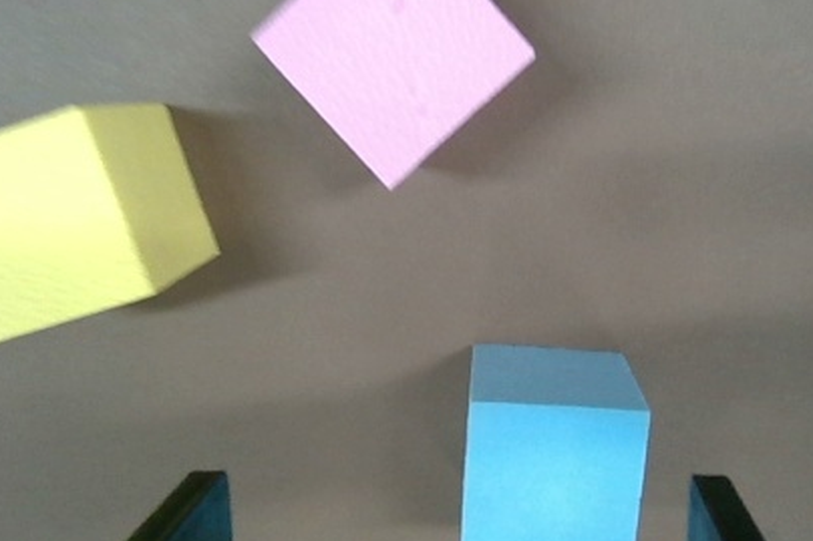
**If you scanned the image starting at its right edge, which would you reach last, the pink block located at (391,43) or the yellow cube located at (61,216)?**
The yellow cube

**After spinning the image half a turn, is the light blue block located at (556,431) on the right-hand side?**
No

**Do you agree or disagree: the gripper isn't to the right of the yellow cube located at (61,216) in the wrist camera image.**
Disagree

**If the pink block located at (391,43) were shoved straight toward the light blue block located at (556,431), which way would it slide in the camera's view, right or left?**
Right

